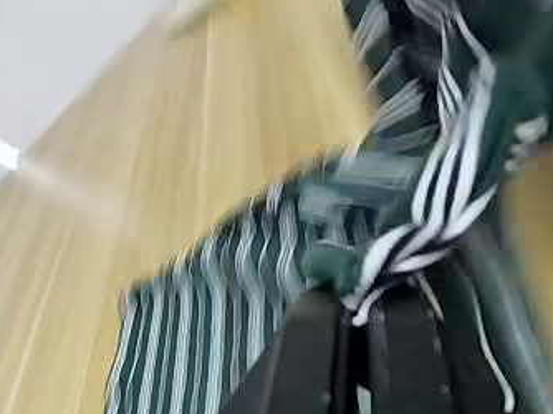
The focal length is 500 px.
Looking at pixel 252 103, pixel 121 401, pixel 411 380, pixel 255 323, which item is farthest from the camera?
pixel 252 103

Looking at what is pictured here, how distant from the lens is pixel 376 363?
67 millimetres

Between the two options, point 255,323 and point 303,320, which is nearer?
point 303,320

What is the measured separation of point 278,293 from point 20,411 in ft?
0.92

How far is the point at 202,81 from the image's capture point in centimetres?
56.5

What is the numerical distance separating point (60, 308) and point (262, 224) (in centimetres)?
26.6

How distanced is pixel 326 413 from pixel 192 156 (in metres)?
0.42

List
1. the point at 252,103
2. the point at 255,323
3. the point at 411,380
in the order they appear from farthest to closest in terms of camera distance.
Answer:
1. the point at 252,103
2. the point at 255,323
3. the point at 411,380

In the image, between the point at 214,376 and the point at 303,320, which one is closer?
the point at 303,320

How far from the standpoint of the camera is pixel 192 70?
0.61 meters

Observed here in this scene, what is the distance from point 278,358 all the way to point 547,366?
0.454 feet

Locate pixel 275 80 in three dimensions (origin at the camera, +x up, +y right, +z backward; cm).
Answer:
(10.9, 0.1, -44.1)

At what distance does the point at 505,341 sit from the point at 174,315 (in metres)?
0.20

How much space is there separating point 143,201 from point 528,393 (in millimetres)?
393

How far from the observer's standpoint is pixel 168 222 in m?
0.42

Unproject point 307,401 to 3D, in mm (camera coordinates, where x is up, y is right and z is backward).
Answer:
(-25, 4, -63)

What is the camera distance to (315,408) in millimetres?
62

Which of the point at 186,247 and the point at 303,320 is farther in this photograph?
the point at 186,247

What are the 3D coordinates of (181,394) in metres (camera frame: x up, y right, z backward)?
(-0.101, -0.050, -0.276)

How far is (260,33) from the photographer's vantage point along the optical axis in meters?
0.53

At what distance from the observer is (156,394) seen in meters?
0.30

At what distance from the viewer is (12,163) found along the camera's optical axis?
3.220 ft

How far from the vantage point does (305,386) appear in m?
0.07
